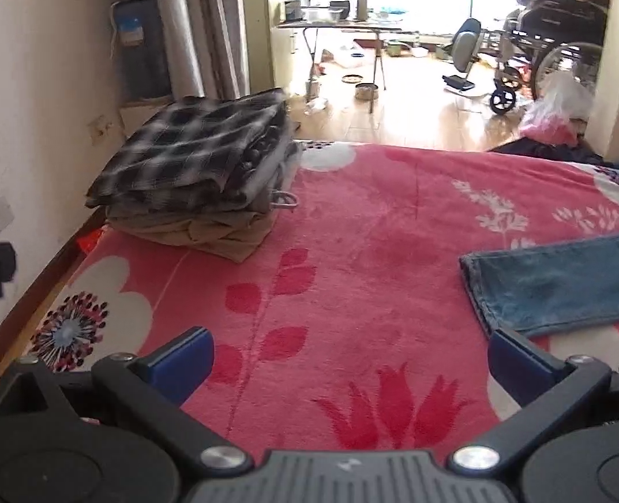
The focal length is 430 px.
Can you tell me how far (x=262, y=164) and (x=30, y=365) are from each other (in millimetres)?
473

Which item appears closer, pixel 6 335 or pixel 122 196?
pixel 122 196

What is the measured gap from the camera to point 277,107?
1.965 feet

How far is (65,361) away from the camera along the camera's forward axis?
0.41 metres

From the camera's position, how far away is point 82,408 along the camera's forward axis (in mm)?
82

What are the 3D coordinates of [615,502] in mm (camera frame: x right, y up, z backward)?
(41, -35, -40)

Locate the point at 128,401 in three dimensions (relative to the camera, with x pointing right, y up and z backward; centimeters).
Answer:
(-3.6, -2.9, -7.5)

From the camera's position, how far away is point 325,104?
8.222 ft

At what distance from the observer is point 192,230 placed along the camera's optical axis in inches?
20.24

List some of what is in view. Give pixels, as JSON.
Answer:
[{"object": "pink flowered bed", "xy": [376, 235]}]

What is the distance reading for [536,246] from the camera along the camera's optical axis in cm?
52.5

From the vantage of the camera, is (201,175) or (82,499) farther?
(201,175)

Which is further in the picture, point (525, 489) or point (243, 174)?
point (243, 174)

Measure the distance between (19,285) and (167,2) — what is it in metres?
1.12

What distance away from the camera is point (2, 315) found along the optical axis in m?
1.00

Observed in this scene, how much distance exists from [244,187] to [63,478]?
1.478 feet

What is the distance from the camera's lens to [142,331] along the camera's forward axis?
442 millimetres

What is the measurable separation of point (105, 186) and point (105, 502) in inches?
20.63
